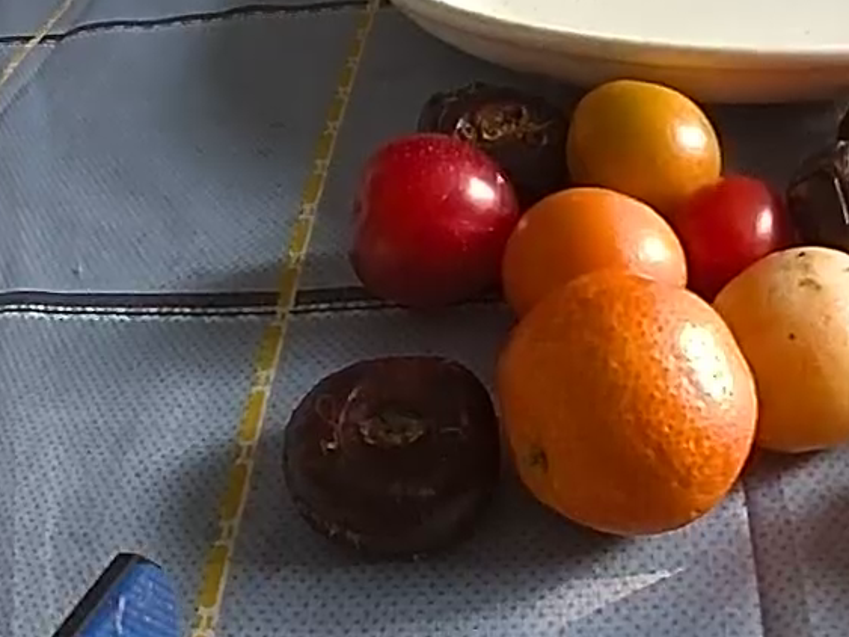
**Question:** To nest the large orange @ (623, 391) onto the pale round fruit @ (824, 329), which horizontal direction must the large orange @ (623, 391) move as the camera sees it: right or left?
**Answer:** right

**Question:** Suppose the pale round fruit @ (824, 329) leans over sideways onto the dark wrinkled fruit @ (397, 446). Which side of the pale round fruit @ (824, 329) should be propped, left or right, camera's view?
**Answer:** left

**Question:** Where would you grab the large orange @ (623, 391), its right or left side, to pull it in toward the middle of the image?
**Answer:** left

